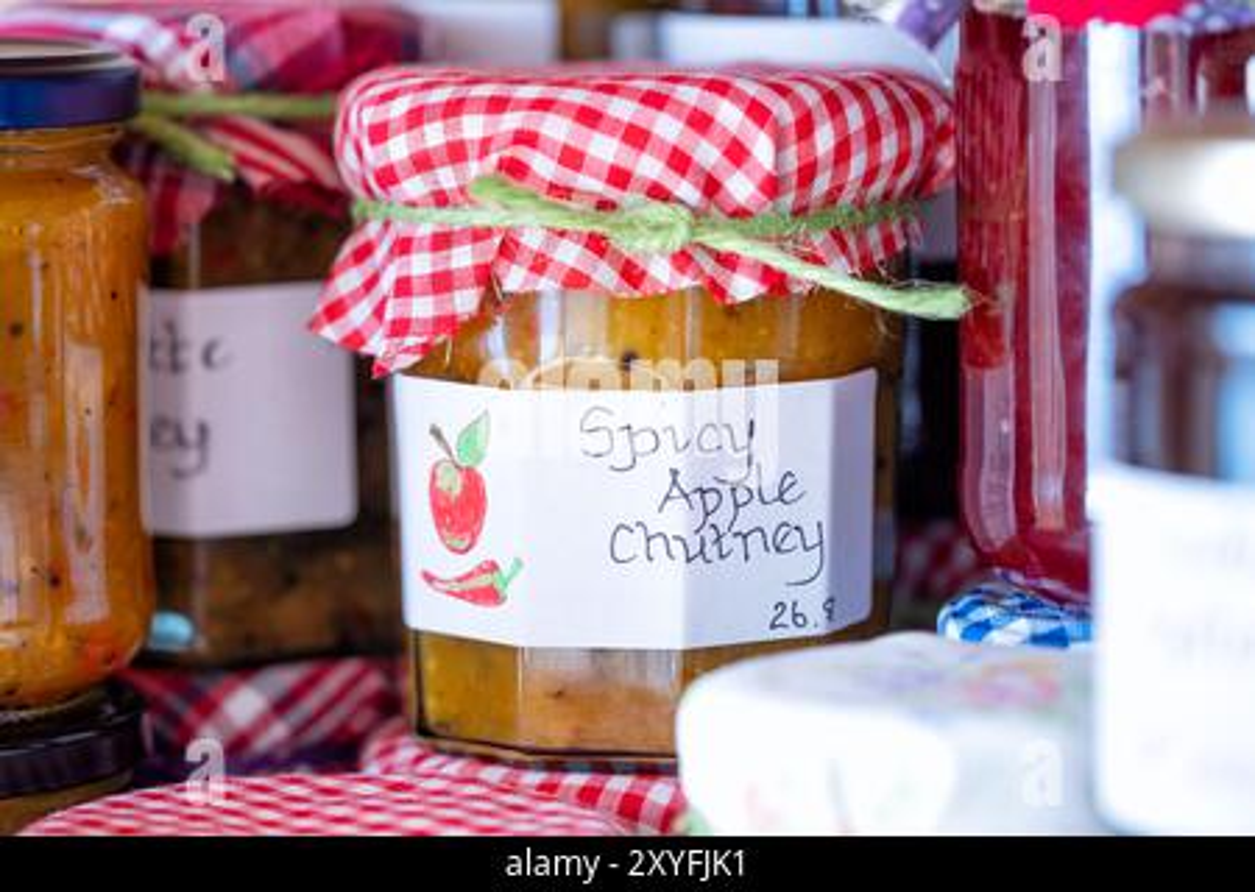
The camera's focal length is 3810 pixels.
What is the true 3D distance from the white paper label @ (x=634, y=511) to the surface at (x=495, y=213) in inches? 2.0 inches
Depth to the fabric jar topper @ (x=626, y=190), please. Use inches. 22.9 inches
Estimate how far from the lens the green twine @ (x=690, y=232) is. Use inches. 22.8 inches
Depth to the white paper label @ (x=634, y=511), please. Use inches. 23.5 inches
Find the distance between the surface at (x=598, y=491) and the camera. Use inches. 23.5 inches
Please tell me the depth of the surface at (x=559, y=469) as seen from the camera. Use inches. 23.5 inches
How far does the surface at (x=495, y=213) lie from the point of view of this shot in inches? 23.2 inches
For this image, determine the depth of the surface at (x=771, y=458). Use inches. 23.6 inches
